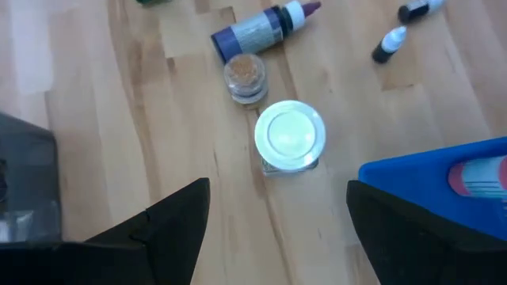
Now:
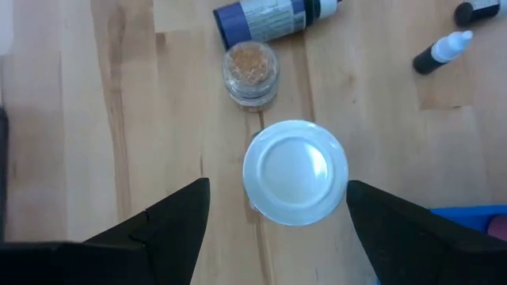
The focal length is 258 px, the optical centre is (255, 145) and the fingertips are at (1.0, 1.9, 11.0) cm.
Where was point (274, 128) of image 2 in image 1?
[268, 107]
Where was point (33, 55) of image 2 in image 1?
[71, 88]
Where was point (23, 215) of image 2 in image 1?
[75, 216]
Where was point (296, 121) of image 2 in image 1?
[283, 100]
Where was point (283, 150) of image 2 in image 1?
[280, 121]
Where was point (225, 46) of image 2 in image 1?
[223, 61]
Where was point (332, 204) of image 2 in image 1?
[318, 152]
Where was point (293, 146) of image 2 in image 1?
[284, 117]
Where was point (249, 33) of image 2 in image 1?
[240, 49]
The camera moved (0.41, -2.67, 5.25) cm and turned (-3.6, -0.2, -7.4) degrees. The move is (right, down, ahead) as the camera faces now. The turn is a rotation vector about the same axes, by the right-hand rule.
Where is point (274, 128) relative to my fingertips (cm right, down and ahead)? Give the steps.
Match in image 1: (268, 107)
Lens distortion: small
Corrected for the turn = (268, 107) rotated by (3.6, 0.2, 7.4) degrees = (275, 92)
Shift in y = 92 - 128 = -36 px
Pixels from centre = 92 - 145 = -53 px
Depth = (focal length × move down - pixels from centre × move ahead) / shift = (258 × (-2.67) - (-53) × 5.25) / (-36) = (-688.86 - (-278.25)) / (-36) = -410.61 / (-36) = 11.4 cm
Right of the camera = (x - centre x) × depth / focal length = (274 - 255) × 11.4 / 258 = 0.8 cm
Down from the camera = (y - centre y) × depth / focal length = (128 - 145) × 11.4 / 258 = -0.8 cm
From the fingertips = (right, down, depth) - fingertips = (0.8, -0.8, 11.4) - (1.0, 1.9, 11.0) = (-0.2, -2.7, 0.4) cm
Between the fingers? no
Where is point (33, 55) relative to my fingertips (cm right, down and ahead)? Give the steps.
Match in image 1: (71, 88)
Lens distortion: small
Corrected for the turn = (71, 88) rotated by (3.6, 0.2, 7.4) degrees = (79, 47)
Shift in x = 79 - 33 = 46 px
Pixels from centre = 79 - 255 = -176 px
Depth = (focal length × move right - pixels from centre × move ahead) / shift = (258 × 0.41 - (-176) × 5.25) / 46 = (105.78 - (-924)) / 46 = 1029.78 / 46 = 22.4 cm
Right of the camera ≈ -19.6 cm
Down from the camera ≈ -7.9 cm
From the fingertips = (right, down, depth) - fingertips = (-19.6, -7.9, 22.4) - (1.0, 1.9, 11.0) = (-20.6, -9.8, 11.4) cm
Between the fingers? no
